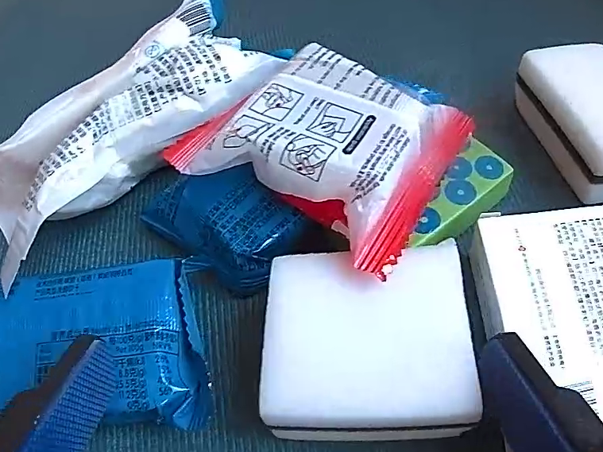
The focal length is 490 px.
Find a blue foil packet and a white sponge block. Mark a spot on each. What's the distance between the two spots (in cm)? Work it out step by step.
Blue foil packet: pixel (8, 343), depth ~ 12.0 cm
White sponge block: pixel (361, 357), depth ~ 10.7 cm
Offset in the image plane ~ 9.9 cm
Depth offset = 12.0 - 10.7 = 1.3 cm
Straight-line distance = sqrt(offset in the image plane**2 + depth offset**2) = sqrt(9.9**2 + 1.3**2) = 10.0 cm
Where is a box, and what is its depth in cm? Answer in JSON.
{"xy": [585, 286], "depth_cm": 11.6}
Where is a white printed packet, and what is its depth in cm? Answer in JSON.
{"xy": [96, 139], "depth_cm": 14.9}
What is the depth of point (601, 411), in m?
0.10
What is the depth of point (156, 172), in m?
0.18
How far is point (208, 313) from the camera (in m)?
0.15
